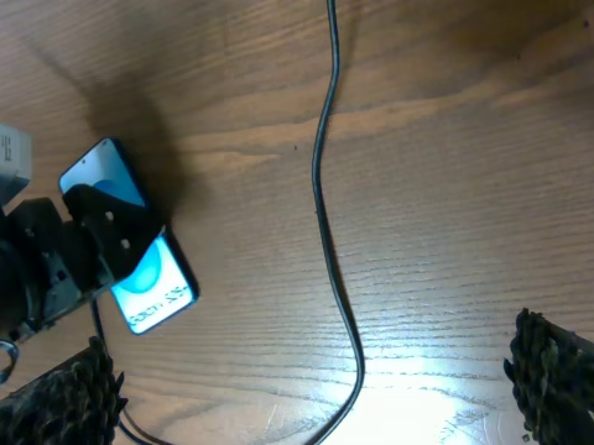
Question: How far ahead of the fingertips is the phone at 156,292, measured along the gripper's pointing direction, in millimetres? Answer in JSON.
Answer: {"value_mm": 196}

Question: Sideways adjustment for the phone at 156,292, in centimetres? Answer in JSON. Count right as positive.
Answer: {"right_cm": -11.6}

